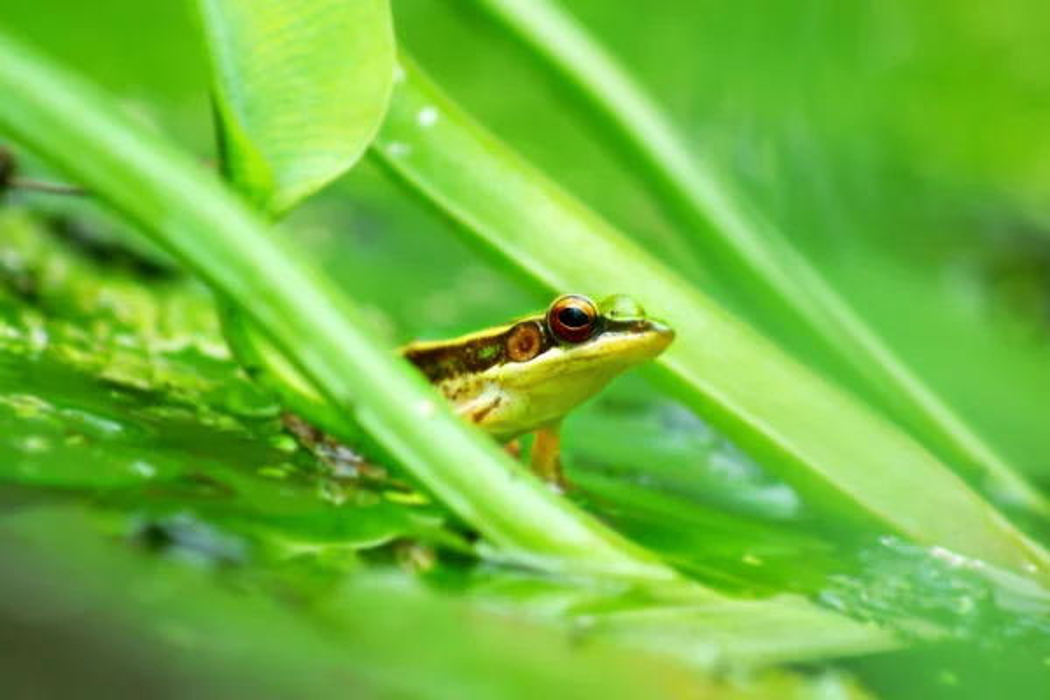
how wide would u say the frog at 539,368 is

1.8 cm.

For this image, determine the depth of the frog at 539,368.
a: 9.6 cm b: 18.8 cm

b: 18.8 cm

